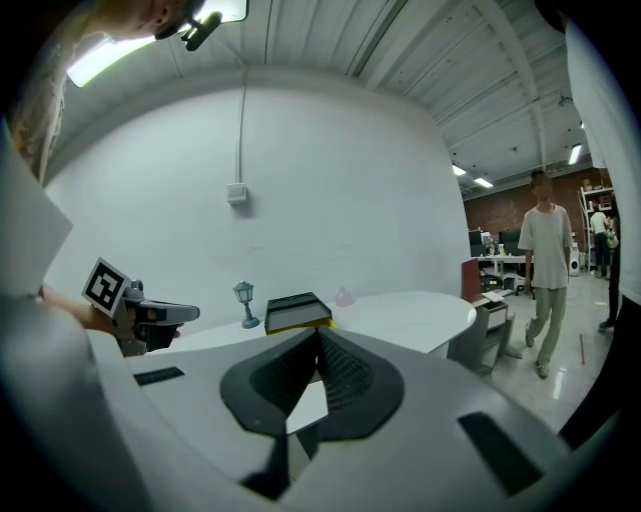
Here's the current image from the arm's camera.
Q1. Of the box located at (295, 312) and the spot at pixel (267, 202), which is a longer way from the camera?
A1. The spot at pixel (267, 202) is farther.

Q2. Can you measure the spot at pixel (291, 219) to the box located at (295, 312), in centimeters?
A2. I'd say 43.0 cm.

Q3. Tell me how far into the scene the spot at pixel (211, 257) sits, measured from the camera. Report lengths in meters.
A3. Around 0.606 m.

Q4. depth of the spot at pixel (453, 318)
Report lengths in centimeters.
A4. Looks like 36.0 cm.

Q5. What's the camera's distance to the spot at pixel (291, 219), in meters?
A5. 0.716 m or so.

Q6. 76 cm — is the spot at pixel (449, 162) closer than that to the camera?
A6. no

